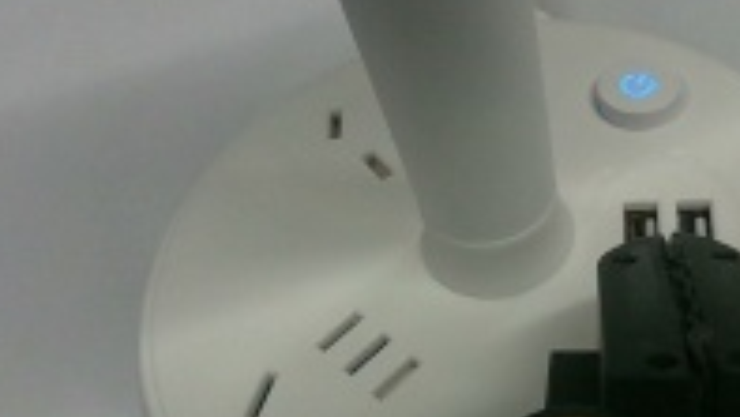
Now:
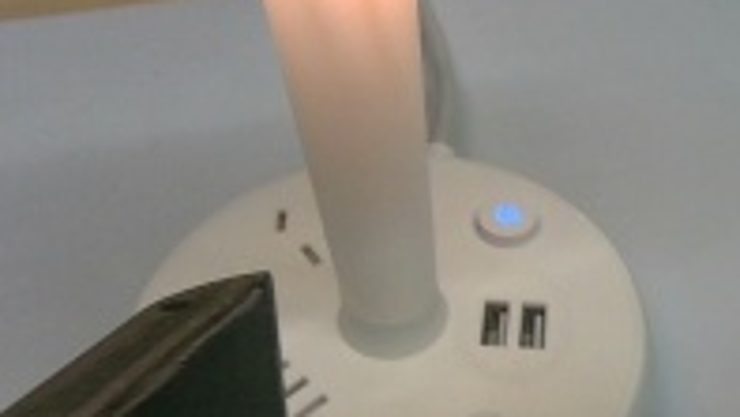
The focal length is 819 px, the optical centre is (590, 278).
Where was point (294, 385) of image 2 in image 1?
[371, 347]
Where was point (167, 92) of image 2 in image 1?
out of view
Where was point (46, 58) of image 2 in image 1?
out of view
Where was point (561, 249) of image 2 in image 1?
[719, 125]
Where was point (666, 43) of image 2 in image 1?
out of view
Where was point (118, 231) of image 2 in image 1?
[150, 169]
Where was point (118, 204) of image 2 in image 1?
[148, 137]
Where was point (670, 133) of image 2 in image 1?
out of view
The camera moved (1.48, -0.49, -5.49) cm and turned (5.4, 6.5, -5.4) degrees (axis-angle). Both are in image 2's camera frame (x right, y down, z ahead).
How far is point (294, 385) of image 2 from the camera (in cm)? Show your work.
Match in image 1: (371, 347)
Lens distortion: small
Corrected for the turn = (371, 347) rotated by (-5.4, -6.5, 5.4) degrees = (255, 403)
Disparity in x = 255 - 294 = -39 px
Pixels from centre = 255 - 590 = -335 px
Depth = (focal length · move right - pixels from centre · move ahead) / disparity = (819 · 1.48 - (-335) · (-5.49)) / (-39) = (1212.12 - 1839.15) / (-39) = -627.03 / (-39) = 16.1 cm
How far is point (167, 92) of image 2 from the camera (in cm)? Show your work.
Match in image 1: out of view, so can't triangulate
Depth ≈ 27.3 cm
